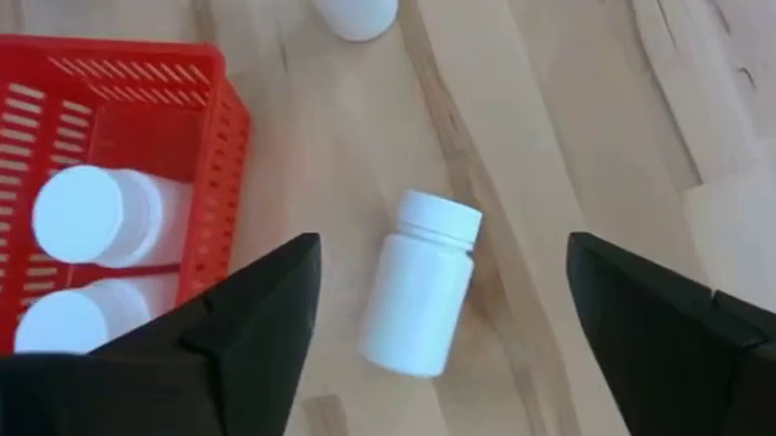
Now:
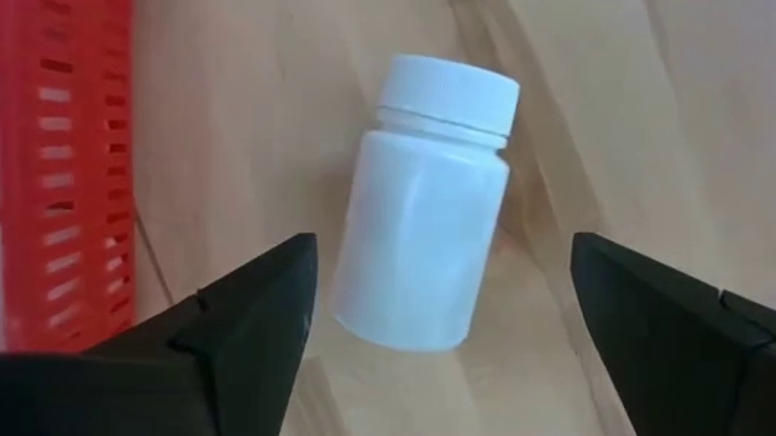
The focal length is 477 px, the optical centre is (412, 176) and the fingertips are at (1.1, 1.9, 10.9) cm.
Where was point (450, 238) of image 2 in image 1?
[433, 302]
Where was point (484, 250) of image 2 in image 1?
[455, 313]
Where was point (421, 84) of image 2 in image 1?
[422, 209]
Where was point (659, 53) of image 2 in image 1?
[575, 196]
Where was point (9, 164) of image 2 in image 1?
[189, 238]
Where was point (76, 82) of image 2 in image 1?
[219, 193]
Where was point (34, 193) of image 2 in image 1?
[194, 256]
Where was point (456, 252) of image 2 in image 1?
[436, 309]
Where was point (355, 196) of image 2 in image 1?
[378, 274]
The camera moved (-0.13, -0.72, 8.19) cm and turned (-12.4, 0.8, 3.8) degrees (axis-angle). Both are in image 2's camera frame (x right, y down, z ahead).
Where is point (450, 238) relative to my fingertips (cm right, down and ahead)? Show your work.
Match in image 1: (433, 302)
Lens distortion: small
With the camera's turn undone = (433, 302) rotated by (12.4, -0.8, -3.8) degrees = (430, 195)
Shift in y = 195 - 238 = -43 px
Pixels from centre = 195 - 176 = 19 px
Depth = (focal length * move down - pixels from centre * move ahead) / shift = (477 * (-0.72) - 19 * 8.19) / (-43) = (-343.44 - 155.61) / (-43) = -499.05 / (-43) = 11.6 cm
Right of the camera = (x - centre x) * depth / focal length = (450 - 412) * 11.6 / 477 = 0.9 cm
Down from the camera = (y - centre y) * depth / focal length = (238 - 176) * 11.6 / 477 = 1.5 cm
Offset = (right, down, depth) - fingertips = (0.9, 1.5, 11.6) - (1.1, 1.9, 10.9) = (-0.2, -0.4, 0.7) cm
Between the fingers? maybe
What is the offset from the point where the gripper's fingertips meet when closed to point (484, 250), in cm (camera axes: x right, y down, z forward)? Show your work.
Match in image 1: (455, 313)
Lens distortion: small
With the camera's turn undone = (455, 313) rotated by (12.4, -0.8, -3.8) degrees = (452, 203)
Shift in y = 203 - 250 = -47 px
Pixels from centre = 203 - 176 = 27 px
Depth = (focal length * move down - pixels from centre * move ahead) / shift = (477 * (-0.72) - 27 * 8.19) / (-47) = (-343.44 - 221.13) / (-47) = -564.57 / (-47) = 12.0 cm
Right of the camera = (x - centre x) * depth / focal length = (484 - 412) * 12.0 / 477 = 1.8 cm
Down from the camera = (y - centre y) * depth / focal length = (250 - 176) * 12.0 / 477 = 1.9 cm
Offset = (right, down, depth) - fingertips = (1.8, 1.9, 12.0) - (1.1, 1.9, 10.9) = (0.7, 0.0, 1.1) cm
Between the fingers? maybe
